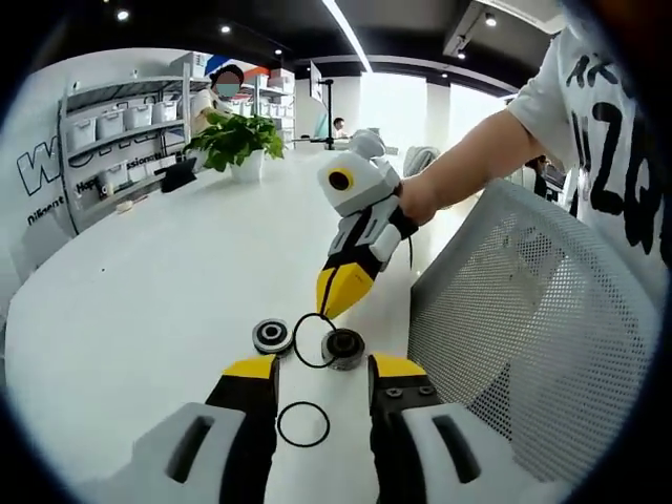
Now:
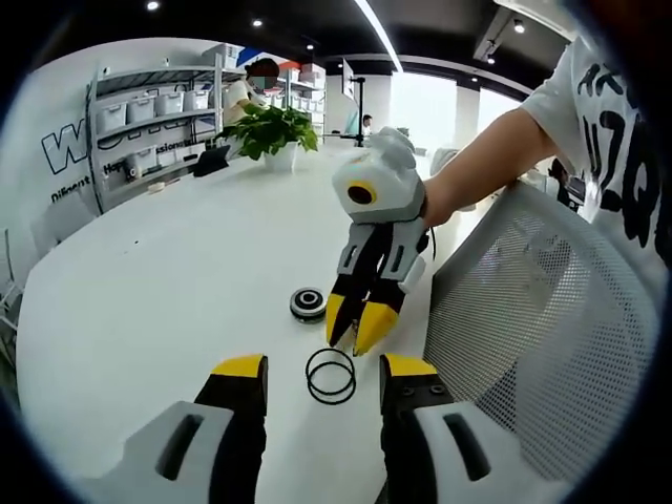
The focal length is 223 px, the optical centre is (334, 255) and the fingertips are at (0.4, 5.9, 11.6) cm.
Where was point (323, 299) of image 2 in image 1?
[288, 332]
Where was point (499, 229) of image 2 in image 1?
[483, 231]
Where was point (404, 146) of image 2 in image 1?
[375, 141]
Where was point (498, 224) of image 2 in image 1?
[482, 225]
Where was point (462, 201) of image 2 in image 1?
[445, 200]
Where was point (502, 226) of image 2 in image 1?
[487, 227]
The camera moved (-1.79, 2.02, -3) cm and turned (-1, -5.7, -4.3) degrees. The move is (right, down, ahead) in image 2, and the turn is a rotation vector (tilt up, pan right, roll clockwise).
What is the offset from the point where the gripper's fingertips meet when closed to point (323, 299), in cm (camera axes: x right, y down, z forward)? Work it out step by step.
Same point in image 1: (288, 332)
Lens distortion: too large to triangulate
Estimated depth ~ 24.6 cm
Right of the camera = (x - centre x) * depth / focal length = (323 - 334) * 24.6 / 223 = -1.2 cm
Down from the camera = (y - centre y) * depth / focal length = (299 - 255) * 24.6 / 223 = 4.9 cm
Offset = (right, down, depth) - fingertips = (-1.2, 4.9, 24.6) - (0.4, 5.9, 11.6) = (-1.6, -1.0, 13.0) cm
Is that point where the fingertips would close? no
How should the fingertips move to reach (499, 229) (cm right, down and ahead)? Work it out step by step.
Same point in image 1: (483, 231)
Lens distortion: too large to triangulate
Estimated depth ~ 23.0 cm
Right of the camera ~ 21.5 cm
Down from the camera ~ -3.4 cm
Offset = (right, down, depth) - fingertips = (21.5, -3.4, 23.0) - (0.4, 5.9, 11.6) = (21.1, -9.3, 11.4) cm
Is that point where the fingertips would close? no
